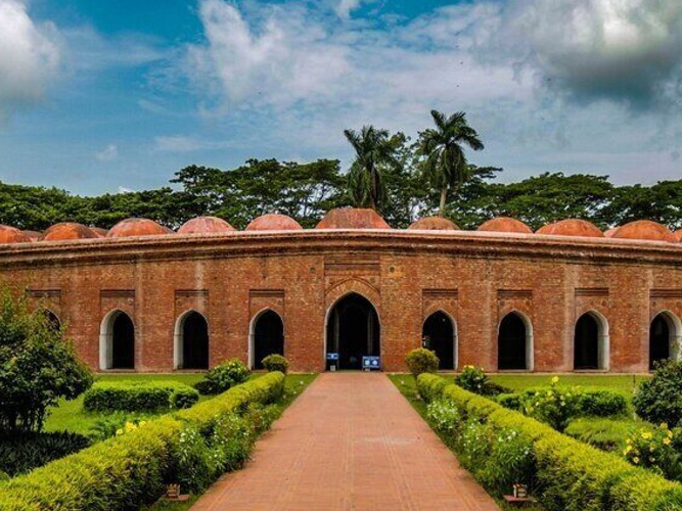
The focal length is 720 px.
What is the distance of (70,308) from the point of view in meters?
24.4

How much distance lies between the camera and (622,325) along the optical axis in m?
23.4

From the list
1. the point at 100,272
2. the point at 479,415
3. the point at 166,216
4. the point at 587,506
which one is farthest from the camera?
the point at 166,216

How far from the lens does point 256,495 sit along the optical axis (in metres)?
7.29

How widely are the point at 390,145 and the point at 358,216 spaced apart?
1368 centimetres

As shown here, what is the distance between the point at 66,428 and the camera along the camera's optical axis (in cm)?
1151

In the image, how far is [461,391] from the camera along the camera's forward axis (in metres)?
11.8

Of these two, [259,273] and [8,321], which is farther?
[259,273]

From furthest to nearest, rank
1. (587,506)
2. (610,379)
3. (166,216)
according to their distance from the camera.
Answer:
1. (166,216)
2. (610,379)
3. (587,506)

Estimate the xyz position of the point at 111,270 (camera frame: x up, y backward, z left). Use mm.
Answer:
(-495, -24063, 7624)

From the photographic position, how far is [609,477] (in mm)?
5330

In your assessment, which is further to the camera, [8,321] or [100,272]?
[100,272]

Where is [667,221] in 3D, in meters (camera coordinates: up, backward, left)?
(1.96, -40.55, -18.62)

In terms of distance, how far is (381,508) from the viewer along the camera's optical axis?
6.81 m

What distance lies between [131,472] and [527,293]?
1855 cm

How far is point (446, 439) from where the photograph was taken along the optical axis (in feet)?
34.5

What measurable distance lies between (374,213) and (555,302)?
24.2ft

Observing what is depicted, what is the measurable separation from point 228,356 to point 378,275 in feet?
17.9

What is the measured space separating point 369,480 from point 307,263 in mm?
15063

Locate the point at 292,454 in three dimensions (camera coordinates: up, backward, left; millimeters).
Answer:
(-2628, -9473, 634)

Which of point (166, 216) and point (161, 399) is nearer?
point (161, 399)

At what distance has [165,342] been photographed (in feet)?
77.1

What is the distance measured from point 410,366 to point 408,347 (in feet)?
11.2
